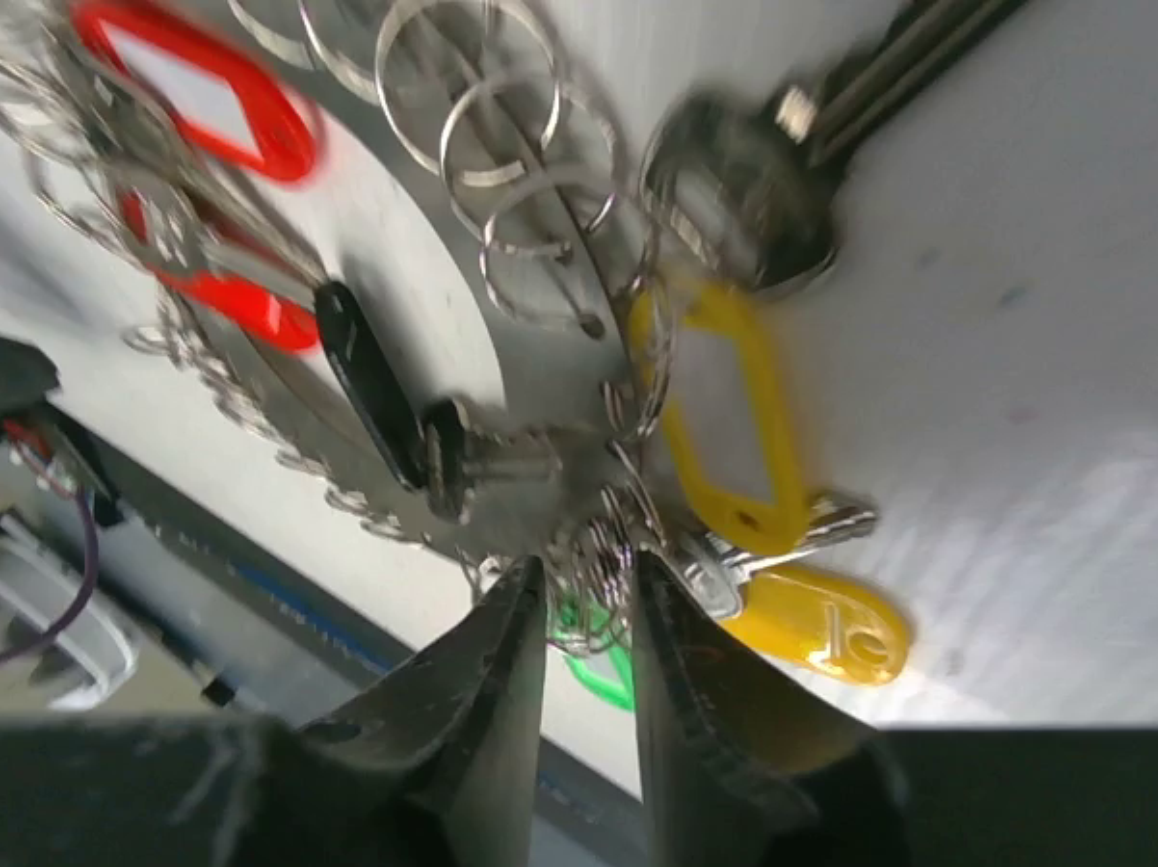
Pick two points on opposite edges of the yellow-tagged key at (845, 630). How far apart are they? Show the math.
True span ≈ 2.8 cm
Endpoints: (747, 596), (907, 652)
Apparent span = √((907 - 747)² + (652 - 596)²) = 170 px
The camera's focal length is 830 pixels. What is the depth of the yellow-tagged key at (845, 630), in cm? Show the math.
Depth = focal length × true span / apparent span = 830 × 2.8 / 170 = 13.7 cm
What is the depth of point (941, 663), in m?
0.134
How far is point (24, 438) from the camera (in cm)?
45.9
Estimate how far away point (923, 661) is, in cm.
13.7
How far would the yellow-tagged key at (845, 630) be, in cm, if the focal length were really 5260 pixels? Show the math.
Depth = focal length × true span / apparent span = 5260 × 2.8 / 170 = 86.6 cm
